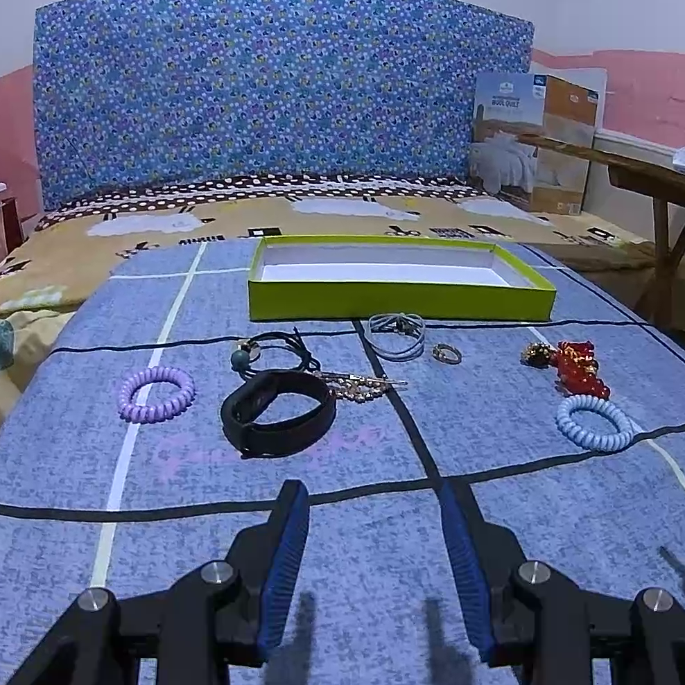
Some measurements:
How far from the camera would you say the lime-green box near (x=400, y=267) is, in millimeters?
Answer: roughly 473 mm
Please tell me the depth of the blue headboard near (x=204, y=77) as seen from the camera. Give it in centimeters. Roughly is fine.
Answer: roughly 111 cm
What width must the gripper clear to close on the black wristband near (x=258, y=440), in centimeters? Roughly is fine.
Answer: roughly 6 cm
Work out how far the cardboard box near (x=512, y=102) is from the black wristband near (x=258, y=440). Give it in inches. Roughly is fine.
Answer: roughly 62 in
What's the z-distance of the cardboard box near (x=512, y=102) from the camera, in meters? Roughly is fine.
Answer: roughly 1.24 m
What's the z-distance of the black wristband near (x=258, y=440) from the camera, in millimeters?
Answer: roughly 211 mm
